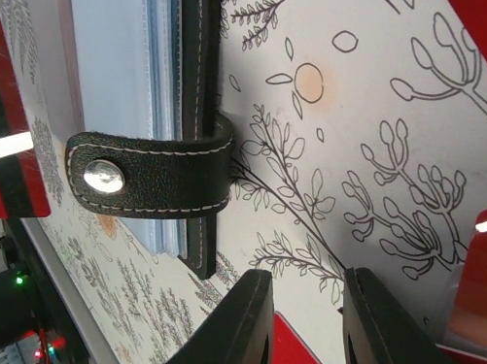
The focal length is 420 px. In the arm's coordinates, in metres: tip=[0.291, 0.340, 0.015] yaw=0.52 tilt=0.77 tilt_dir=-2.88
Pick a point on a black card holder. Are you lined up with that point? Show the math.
Black card holder: pixel (176, 172)
Spot straight below the gripper: (337, 276)
Offset right in the image ≈ -0.029 m
Offset up in the image ≈ 0.026 m
Image right, in the arm's axes = (cos(yaw), sin(yaw)) = (cos(0.52), sin(0.52)) = (0.868, 0.497)
Image up, in the arm's axes = (-sin(yaw), cos(yaw)) = (-0.497, 0.868)
Move = offset right × image right + offset up × image up = -0.029 × (0.868, 0.497) + 0.026 × (-0.497, 0.868) = (-0.038, 0.008) m
Target = tip + move = (0.291, 0.340) + (-0.038, 0.008) = (0.253, 0.348) m
Length of the move = √((-0.038)² + 0.008²) = 0.039 m
Lined up (within 0.02 m)? 0.039 ≥ 0.02, so no
